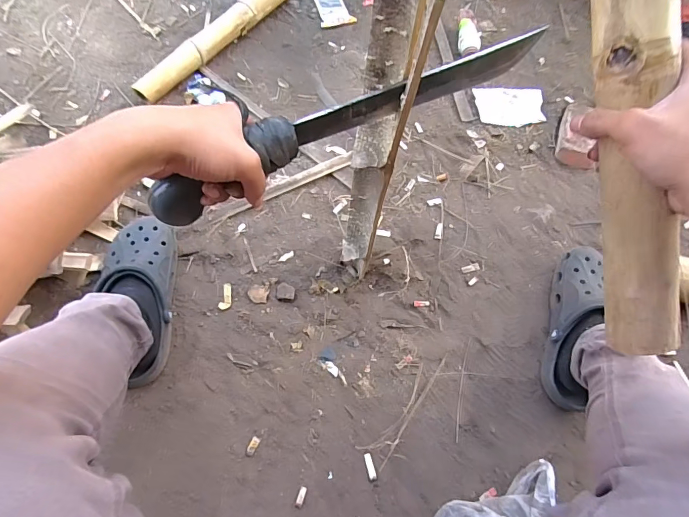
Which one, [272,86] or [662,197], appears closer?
[662,197]

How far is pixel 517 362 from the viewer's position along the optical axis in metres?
0.662

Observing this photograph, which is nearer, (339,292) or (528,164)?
(339,292)

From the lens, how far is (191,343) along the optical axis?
25.44 inches

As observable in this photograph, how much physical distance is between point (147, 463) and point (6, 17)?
111.1cm

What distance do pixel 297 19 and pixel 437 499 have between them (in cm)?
109.1

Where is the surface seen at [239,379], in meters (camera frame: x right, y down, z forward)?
(-0.162, 0.186, 0.618)

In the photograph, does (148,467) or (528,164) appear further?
(528,164)

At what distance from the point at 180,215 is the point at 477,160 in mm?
683

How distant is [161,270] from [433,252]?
0.470 m

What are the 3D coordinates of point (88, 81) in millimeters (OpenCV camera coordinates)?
(-575, -398, 903)

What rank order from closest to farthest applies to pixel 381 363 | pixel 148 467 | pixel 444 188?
pixel 148 467
pixel 381 363
pixel 444 188

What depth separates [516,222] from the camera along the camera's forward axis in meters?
0.775

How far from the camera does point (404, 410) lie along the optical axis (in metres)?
0.606

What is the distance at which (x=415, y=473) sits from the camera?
57.4cm

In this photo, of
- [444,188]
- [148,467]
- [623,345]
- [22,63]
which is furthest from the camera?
[22,63]

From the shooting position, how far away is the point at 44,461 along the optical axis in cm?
21.8

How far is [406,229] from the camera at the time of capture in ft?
2.507

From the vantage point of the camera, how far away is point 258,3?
970 mm

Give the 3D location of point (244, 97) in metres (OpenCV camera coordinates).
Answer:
(-0.225, -0.362, 0.903)

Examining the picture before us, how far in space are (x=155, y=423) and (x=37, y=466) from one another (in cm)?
39.4

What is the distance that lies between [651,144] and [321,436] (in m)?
0.520

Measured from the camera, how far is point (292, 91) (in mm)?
921
